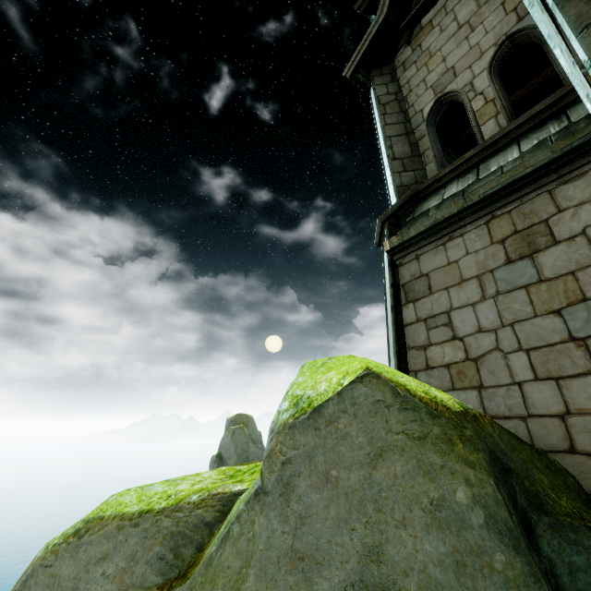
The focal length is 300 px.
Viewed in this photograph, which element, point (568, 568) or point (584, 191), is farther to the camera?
point (584, 191)

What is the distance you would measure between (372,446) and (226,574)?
1.16 metres

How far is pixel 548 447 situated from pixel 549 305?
1500 millimetres

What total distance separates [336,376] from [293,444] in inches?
24.7

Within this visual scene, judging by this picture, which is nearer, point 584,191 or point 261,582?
point 261,582

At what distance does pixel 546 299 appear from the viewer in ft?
11.0

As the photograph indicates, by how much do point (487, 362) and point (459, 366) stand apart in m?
0.35

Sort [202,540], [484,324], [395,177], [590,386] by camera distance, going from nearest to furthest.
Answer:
[202,540]
[590,386]
[484,324]
[395,177]

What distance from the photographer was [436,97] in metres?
6.06

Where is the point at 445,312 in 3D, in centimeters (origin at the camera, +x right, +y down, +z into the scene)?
(218, 25, 429)

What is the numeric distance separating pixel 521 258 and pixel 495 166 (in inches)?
64.5

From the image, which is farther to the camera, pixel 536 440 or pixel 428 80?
pixel 428 80

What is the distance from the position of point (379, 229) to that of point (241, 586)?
17.5 ft

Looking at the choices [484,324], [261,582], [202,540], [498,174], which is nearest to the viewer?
[261,582]

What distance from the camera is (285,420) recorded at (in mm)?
2182

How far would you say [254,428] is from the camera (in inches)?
990

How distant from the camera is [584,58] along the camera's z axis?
0.93 metres

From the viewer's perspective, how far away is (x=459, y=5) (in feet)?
19.8

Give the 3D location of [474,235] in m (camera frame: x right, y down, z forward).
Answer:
(2.54, -0.85, 4.20)

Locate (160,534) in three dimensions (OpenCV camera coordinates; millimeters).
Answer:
(-1014, 1789, 2215)

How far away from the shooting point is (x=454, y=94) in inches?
226

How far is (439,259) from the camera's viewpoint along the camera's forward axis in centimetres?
458

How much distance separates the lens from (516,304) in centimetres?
357
